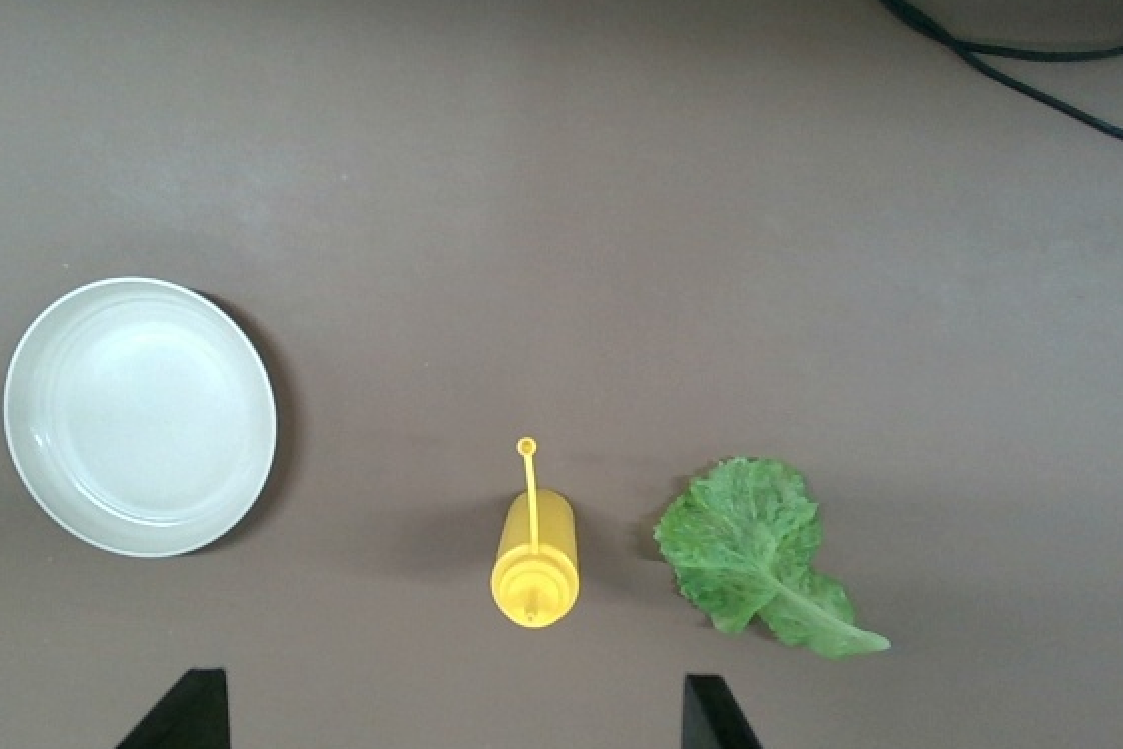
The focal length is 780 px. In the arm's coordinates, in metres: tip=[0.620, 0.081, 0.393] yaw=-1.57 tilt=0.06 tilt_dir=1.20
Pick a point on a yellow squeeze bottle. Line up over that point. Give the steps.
Yellow squeeze bottle: pixel (537, 575)
Spot straight below the gripper: (525, 443)
Gap right in the picture ≈ 0.010 m
Gap up in the picture ≈ -0.051 m
Picture right, in the arm's axes = (cos(yaw), sin(yaw)) = (cos(-1.57), sin(-1.57)) = (0.001, -1.000)
Picture up, in the arm's axes = (-sin(yaw), cos(yaw)) = (1.000, 0.001)
Move = gap right × picture right + gap up × picture up = 0.010 × (0.001, -1.000) + (-0.051) × (1.000, 0.001) = (-0.051, -0.010) m
Goal = tip + move = (0.620, 0.081) + (-0.051, -0.010) = (0.569, 0.071) m
Length of the move = √((-0.051)² + (-0.010)²) = 0.052 m
Lined up before moving (within 0.02 m)? 0.052 ≥ 0.02, so no
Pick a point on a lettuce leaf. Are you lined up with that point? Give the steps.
Lettuce leaf: pixel (737, 537)
Spot straight below the gripper: (525, 443)
Gap right in the picture ≈ 0.146 m
Gap up in the picture ≈ -0.065 m
Picture right, in the arm's axes = (cos(yaw), sin(yaw)) = (cos(-1.57), sin(-1.57)) = (0.001, -1.000)
Picture up, in the arm's axes = (-sin(yaw), cos(yaw)) = (1.000, 0.001)
Move = gap right × picture right + gap up × picture up = 0.146 × (0.001, -1.000) + (-0.065) × (1.000, 0.001) = (-0.065, -0.146) m
Goal = tip + move = (0.620, 0.081) + (-0.065, -0.146) = (0.555, -0.065) m
Length of the move = √((-0.065)² + (-0.146)²) = 0.160 m
Lined up (within 0.02 m)? 0.160 ≥ 0.02, so no
